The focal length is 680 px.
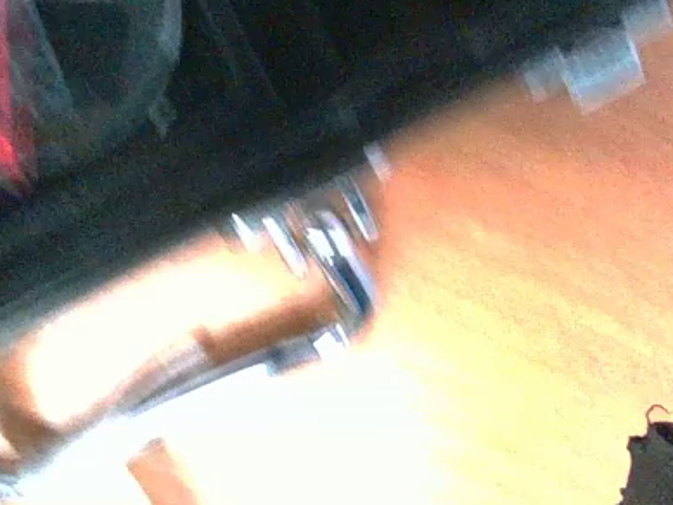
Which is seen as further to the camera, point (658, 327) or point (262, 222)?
point (658, 327)

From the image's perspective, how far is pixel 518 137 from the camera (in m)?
0.149

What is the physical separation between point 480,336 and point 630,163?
0.167 ft

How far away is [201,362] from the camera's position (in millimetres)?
156

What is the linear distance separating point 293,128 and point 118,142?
4.5cm

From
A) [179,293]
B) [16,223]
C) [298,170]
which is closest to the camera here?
[298,170]

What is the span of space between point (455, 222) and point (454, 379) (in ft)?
0.124

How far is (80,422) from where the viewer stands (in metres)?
0.157

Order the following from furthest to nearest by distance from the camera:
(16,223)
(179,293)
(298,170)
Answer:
1. (179,293)
2. (16,223)
3. (298,170)

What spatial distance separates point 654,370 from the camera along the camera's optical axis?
0.166 m

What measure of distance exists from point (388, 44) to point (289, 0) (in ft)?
0.064

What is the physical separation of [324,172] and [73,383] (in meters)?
0.086

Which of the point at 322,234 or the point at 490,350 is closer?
the point at 322,234

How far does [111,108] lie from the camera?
0.433ft

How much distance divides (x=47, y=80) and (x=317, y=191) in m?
0.061

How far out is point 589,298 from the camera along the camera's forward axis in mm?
160

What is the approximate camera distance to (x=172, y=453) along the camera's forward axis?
0.163 meters

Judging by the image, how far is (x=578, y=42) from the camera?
4.44 inches

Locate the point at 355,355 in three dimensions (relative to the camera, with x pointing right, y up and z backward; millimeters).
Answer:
(4, -24, -160)

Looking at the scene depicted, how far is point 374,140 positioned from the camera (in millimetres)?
111

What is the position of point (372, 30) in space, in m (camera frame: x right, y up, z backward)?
(0.007, 0.040, -0.122)

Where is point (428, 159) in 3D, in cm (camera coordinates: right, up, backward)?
(2.0, 2.0, -14.9)
